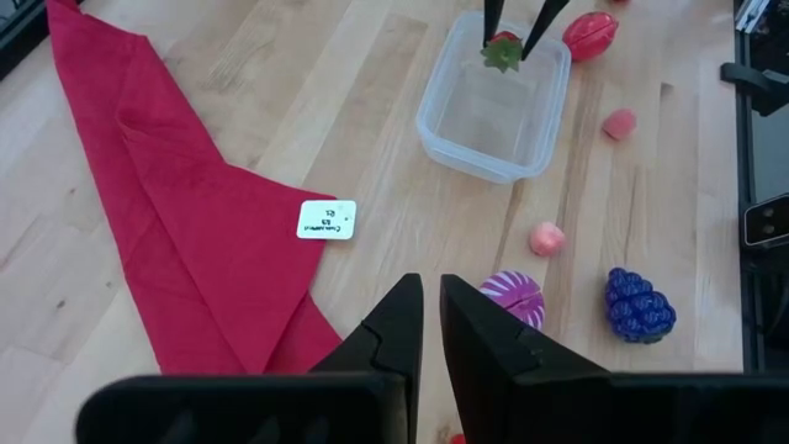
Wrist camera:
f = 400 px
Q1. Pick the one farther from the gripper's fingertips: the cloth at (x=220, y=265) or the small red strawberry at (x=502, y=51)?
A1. the small red strawberry

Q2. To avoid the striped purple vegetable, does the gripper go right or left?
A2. left

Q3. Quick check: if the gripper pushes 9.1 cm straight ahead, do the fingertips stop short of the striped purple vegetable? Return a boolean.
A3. true

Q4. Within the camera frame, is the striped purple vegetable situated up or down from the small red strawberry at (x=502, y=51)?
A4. down

